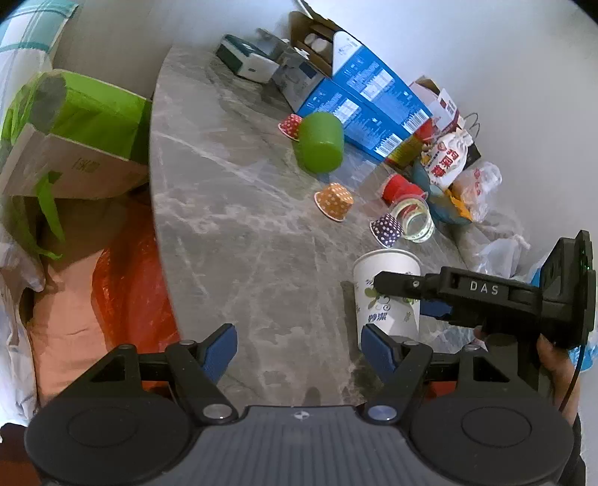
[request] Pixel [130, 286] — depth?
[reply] 37.9 centimeters
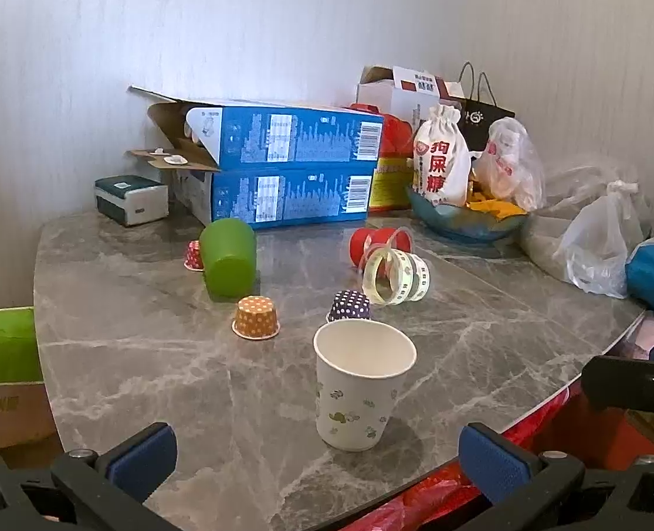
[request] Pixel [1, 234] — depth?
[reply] 66.8 centimeters
